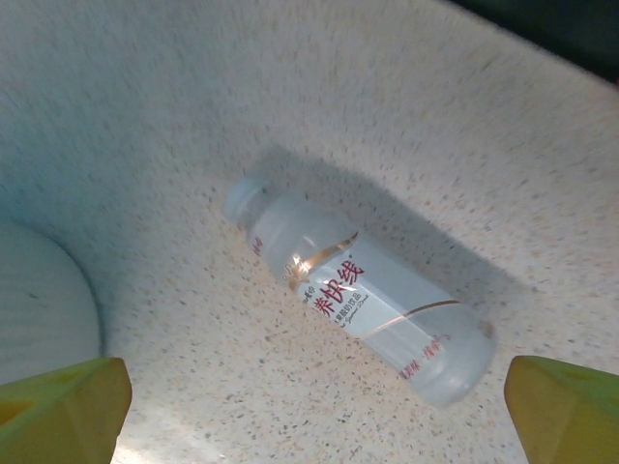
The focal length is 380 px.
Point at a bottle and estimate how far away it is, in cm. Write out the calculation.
Pixel: (432, 338)
Edges: (236, 185), (478, 379)
Apparent span = √((478 - 236)² + (379 - 185)²) = 310 px
Actual span ≈ 19.6 cm
Depth = focal length × actual span / apparent span = 380 × 19.6 / 310 = 24.0 cm
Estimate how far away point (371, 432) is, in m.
0.275
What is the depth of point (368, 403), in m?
0.279
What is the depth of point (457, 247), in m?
0.295
